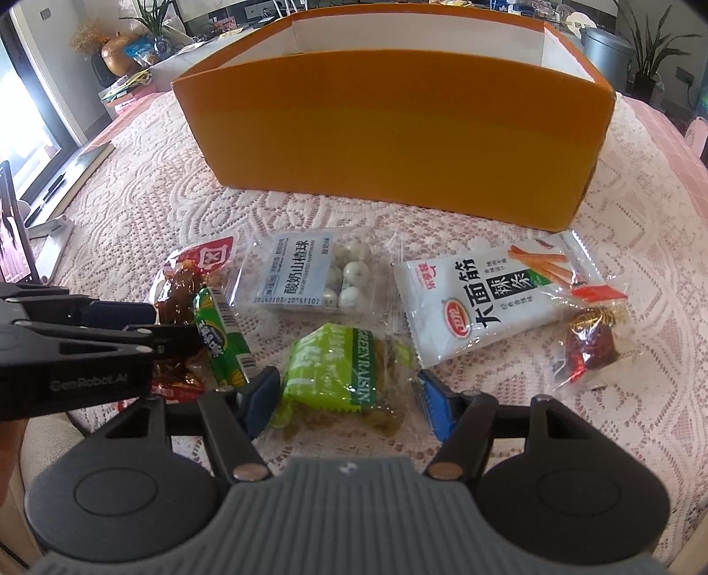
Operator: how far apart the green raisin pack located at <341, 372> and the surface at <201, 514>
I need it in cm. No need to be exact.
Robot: about 8 centimetres
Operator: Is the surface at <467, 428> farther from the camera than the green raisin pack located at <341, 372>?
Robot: no
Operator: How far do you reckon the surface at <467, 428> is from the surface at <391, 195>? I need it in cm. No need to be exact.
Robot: about 19 centimetres
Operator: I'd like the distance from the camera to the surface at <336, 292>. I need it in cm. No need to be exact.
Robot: about 19 centimetres
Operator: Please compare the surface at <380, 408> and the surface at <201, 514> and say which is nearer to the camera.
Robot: the surface at <201, 514>
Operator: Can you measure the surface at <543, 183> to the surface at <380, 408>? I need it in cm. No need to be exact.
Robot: about 17 centimetres
